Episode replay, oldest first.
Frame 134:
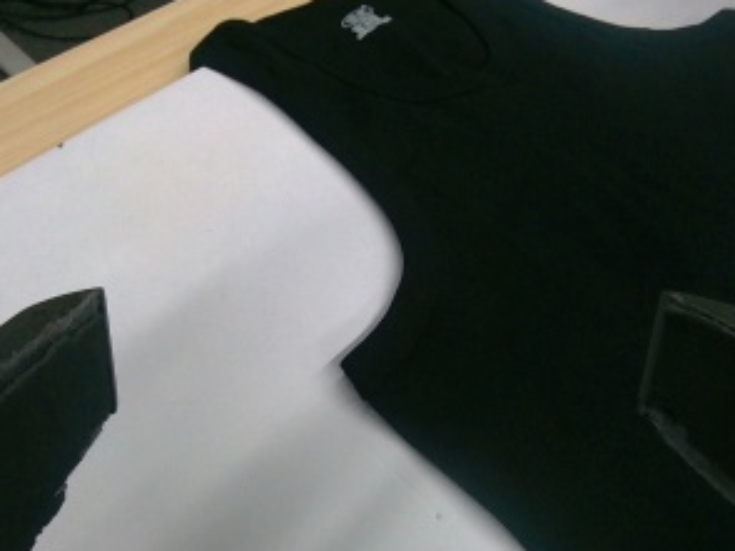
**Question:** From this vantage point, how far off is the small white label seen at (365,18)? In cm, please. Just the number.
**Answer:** 34.3

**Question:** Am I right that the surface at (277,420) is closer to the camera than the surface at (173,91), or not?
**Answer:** Yes.

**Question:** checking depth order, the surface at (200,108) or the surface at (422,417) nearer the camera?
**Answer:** surface at (422,417)

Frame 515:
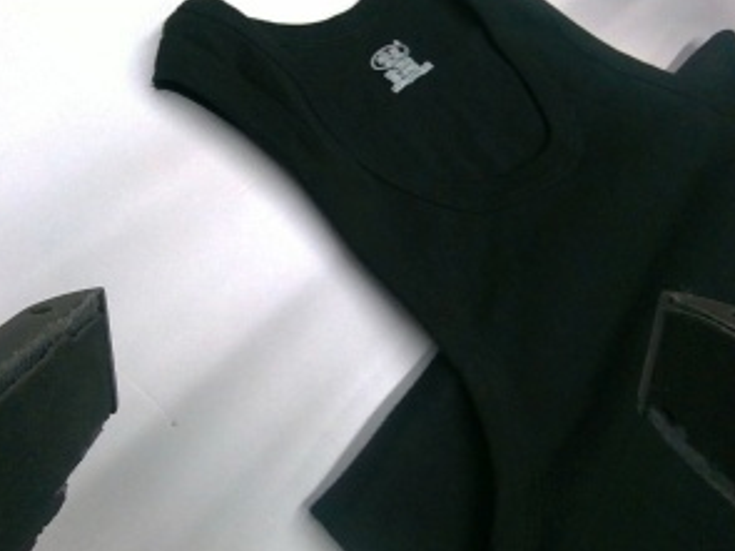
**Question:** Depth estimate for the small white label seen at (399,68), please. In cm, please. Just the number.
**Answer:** 26.2

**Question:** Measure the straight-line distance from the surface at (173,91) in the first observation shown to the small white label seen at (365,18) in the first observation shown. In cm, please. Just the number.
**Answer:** 13.2

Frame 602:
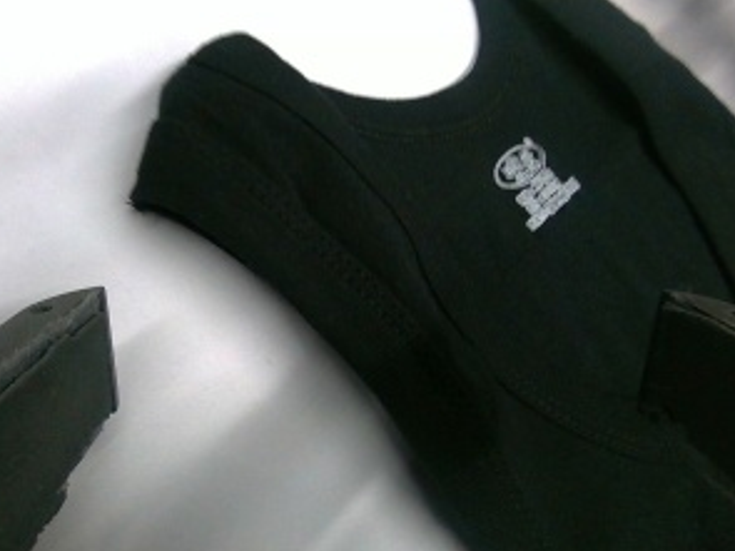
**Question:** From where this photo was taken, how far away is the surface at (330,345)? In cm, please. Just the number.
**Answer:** 12.3

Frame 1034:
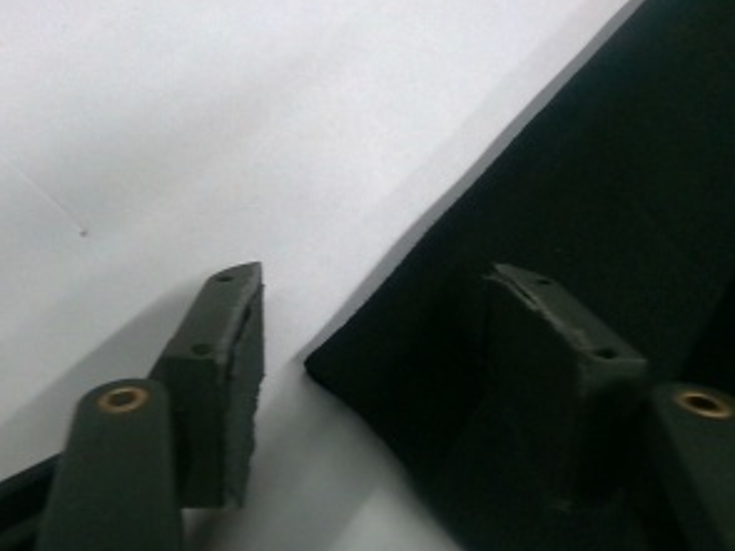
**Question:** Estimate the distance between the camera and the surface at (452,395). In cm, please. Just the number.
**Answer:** 10.0

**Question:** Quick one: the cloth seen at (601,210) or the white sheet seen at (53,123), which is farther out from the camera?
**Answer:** cloth

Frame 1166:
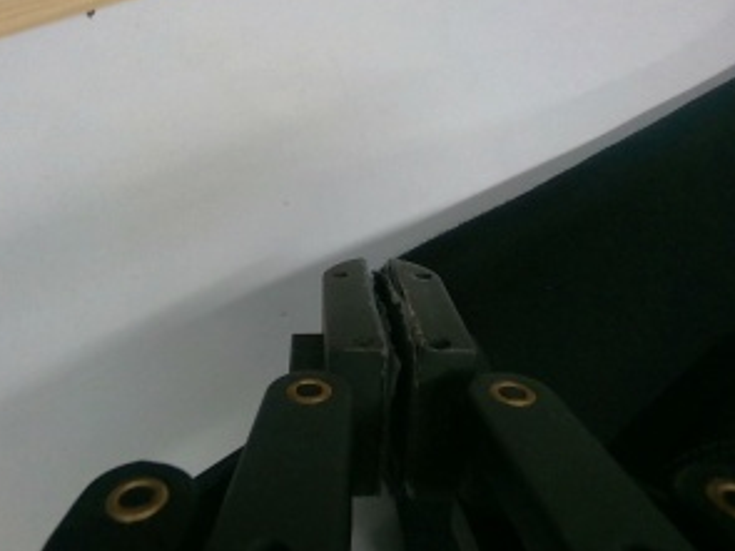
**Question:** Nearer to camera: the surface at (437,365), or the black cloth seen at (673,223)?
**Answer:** surface at (437,365)

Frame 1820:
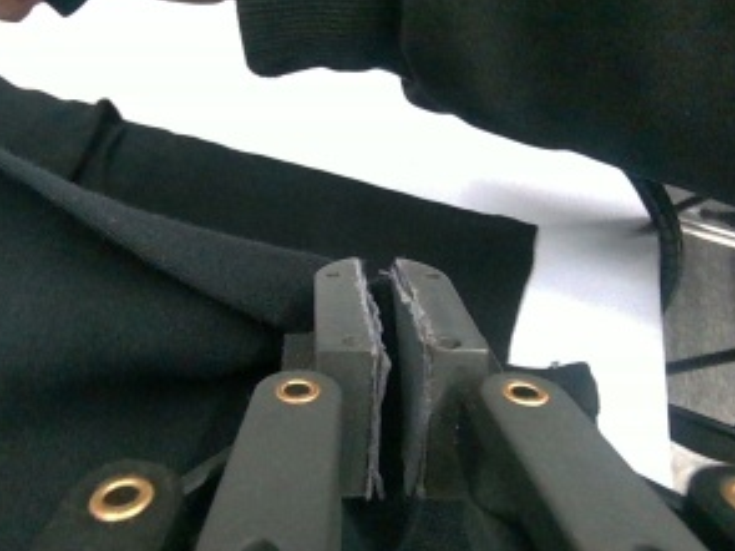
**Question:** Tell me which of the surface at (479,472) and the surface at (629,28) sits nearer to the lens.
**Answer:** surface at (479,472)

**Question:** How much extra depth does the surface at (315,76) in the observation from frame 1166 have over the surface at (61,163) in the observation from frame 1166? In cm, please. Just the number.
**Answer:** 3.2

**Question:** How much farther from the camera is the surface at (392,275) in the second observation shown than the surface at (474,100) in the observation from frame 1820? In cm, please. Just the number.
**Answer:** 4.1

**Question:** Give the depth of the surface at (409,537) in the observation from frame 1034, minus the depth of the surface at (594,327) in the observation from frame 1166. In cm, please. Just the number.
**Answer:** -6.8

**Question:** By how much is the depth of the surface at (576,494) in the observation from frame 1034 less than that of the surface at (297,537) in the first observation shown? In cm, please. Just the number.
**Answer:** 11.3

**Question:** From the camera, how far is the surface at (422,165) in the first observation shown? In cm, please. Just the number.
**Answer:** 27.7

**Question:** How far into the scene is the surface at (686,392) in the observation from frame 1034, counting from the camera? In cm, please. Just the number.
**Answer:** 6.8

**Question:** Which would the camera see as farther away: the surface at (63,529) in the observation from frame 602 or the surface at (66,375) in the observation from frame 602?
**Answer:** surface at (63,529) in the observation from frame 602

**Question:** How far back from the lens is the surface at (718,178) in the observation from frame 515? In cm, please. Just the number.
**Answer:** 29.9

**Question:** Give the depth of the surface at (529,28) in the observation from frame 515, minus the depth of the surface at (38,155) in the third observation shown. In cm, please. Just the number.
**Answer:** 19.0

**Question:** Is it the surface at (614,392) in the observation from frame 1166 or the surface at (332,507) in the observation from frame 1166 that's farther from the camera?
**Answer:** surface at (614,392) in the observation from frame 1166

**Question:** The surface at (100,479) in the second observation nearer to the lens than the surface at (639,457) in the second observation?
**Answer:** Yes.

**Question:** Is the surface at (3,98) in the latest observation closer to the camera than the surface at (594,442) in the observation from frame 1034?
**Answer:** No.

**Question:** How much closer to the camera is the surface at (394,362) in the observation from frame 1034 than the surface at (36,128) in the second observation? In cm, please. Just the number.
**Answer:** 9.0

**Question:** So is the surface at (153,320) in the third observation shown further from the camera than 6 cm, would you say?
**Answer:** Yes.

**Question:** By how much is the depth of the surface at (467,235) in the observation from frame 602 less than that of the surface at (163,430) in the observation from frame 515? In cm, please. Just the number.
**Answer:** 2.3

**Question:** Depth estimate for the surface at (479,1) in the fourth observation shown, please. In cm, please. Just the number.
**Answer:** 17.0

